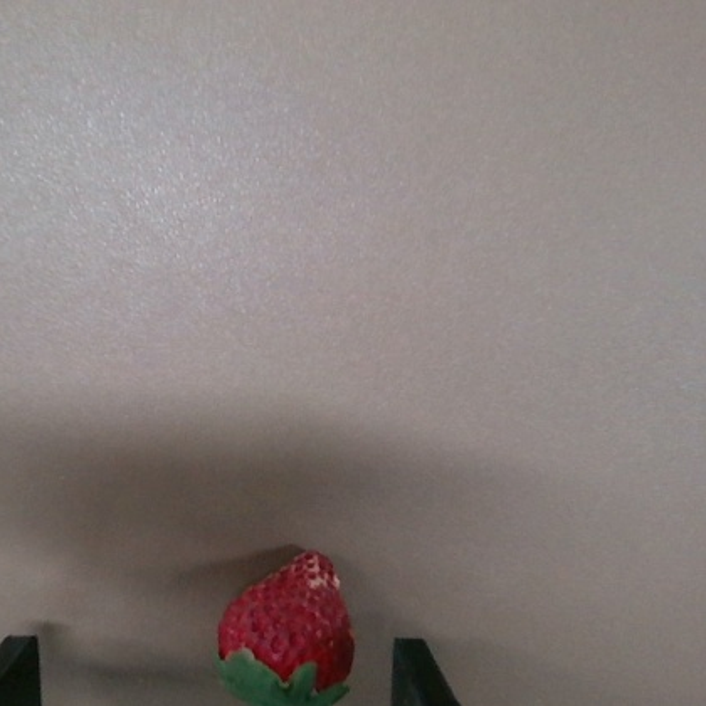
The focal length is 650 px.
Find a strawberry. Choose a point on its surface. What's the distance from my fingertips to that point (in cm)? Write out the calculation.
Where the fingertips would meet: pixel (216, 657), depth ~ 16.4 cm
Strawberry: pixel (283, 663), depth ~ 13.9 cm
Ahead = object depth - fingertip depth = 13.9 - 16.4 = -2.5 cm
Right of the fingertips ~ 1.6 cm
Down from the fingertips ~ -0.8 cm
Distance = sqrt(ahead**2 + right**2 + down**2) = sqrt((-2.5)**2 + 1.6**2 + (-0.8)**2) = 3.1 cm
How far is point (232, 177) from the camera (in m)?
0.148
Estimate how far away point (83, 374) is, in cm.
15.0
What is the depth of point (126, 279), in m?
0.148
